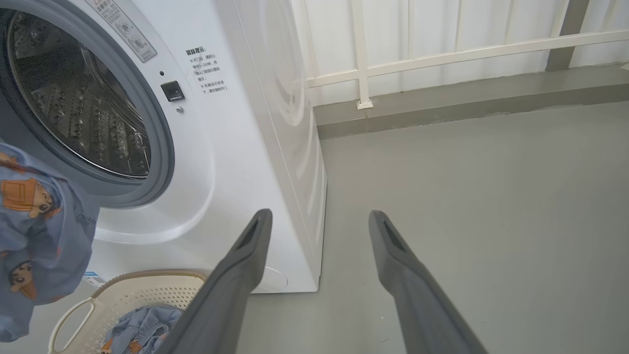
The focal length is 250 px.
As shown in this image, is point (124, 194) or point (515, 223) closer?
point (124, 194)

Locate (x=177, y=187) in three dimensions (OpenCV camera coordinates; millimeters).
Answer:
(-217, 17, 386)

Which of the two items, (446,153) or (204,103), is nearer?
(204,103)

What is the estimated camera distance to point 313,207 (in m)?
0.56

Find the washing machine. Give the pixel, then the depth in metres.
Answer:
[233, 156], 0.318 metres

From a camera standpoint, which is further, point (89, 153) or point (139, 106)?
point (89, 153)

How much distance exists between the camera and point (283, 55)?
0.41m

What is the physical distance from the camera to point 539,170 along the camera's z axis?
0.67 meters

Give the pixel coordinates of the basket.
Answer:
(153, 292)

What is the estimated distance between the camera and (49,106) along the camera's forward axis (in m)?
0.42

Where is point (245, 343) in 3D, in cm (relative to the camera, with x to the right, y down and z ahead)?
(-13.6, 33.2, 47.8)

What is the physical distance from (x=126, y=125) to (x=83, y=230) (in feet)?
0.97

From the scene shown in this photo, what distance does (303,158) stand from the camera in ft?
1.67

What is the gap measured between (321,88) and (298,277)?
84.5cm

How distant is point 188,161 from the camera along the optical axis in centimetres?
35.3

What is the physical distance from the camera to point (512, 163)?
0.71 m

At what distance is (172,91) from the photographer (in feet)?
0.95

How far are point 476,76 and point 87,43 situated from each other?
1.25 m

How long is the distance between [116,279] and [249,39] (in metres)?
0.56
